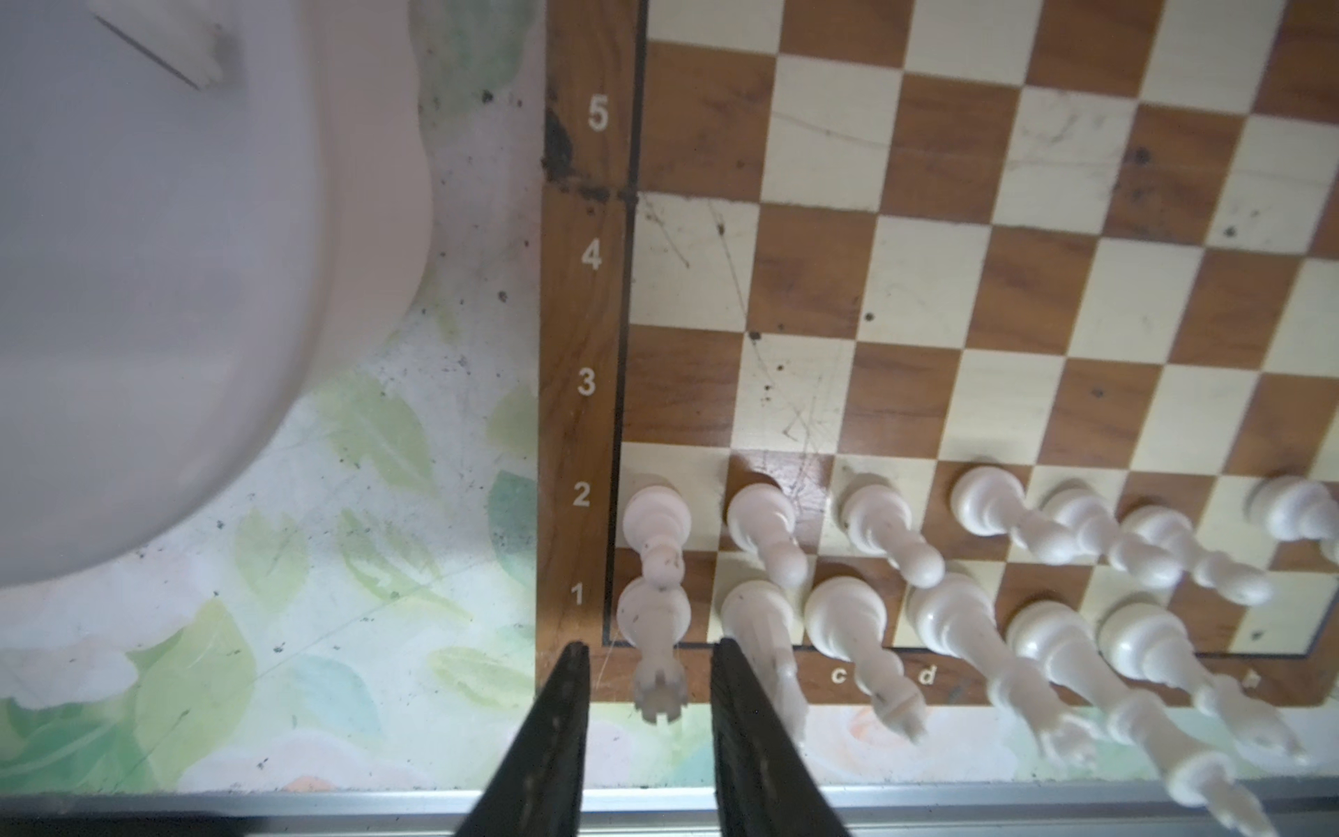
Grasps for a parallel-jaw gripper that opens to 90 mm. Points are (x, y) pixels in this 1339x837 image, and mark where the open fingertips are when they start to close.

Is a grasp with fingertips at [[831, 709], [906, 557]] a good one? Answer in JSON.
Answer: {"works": true}

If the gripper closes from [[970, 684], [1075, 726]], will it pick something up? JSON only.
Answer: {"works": false, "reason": "misses"}

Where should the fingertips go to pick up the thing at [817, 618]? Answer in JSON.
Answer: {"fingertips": [[808, 681], [898, 575]]}

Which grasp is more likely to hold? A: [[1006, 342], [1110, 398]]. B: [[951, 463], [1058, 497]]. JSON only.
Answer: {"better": "B", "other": "misses"}

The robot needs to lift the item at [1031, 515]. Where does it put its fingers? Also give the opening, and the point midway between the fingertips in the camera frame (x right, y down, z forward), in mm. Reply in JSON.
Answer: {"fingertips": [[943, 547], [1054, 457]], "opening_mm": 31, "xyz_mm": [82, 22, 111]}

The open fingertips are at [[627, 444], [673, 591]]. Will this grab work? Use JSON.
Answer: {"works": true}

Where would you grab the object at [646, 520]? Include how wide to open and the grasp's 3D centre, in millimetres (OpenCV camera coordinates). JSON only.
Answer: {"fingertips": [[640, 447], [669, 585]], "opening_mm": 33, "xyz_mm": [0, 25, 108]}

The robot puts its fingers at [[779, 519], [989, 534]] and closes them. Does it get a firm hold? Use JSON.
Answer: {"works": false, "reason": "blocked"}

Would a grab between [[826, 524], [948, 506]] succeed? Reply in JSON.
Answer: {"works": true}

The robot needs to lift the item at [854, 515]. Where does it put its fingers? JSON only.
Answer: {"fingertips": [[822, 506], [947, 542]]}

